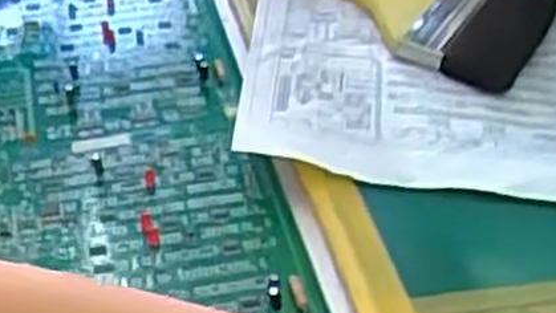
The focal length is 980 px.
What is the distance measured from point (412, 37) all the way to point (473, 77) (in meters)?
0.041

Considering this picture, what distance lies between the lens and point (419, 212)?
1.575ft

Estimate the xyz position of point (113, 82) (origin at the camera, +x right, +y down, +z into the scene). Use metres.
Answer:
(-0.099, -0.044, 0.586)

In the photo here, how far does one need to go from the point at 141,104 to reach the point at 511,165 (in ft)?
0.688

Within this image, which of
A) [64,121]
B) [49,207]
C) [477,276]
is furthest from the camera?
[64,121]

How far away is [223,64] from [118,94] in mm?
65

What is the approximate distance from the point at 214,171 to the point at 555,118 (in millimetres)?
187

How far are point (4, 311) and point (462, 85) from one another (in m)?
0.328

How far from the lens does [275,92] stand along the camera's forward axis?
0.548 meters

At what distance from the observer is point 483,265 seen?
0.461 metres

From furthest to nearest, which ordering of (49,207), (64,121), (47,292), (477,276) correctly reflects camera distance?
(64,121)
(49,207)
(477,276)
(47,292)

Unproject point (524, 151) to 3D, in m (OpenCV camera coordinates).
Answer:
(0.127, -0.002, 0.522)

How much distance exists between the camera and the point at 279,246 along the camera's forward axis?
48.0cm

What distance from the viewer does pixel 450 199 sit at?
0.488 m

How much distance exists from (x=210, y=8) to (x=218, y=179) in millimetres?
158

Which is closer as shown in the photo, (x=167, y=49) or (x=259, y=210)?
(x=259, y=210)

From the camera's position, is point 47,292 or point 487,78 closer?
point 47,292

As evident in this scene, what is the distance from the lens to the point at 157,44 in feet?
2.023

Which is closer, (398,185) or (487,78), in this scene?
(398,185)

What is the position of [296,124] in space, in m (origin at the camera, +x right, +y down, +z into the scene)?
(0.010, -0.017, 0.532)

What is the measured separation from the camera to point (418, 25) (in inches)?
23.40

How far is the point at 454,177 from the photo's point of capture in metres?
0.502

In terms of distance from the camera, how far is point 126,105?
1.869ft
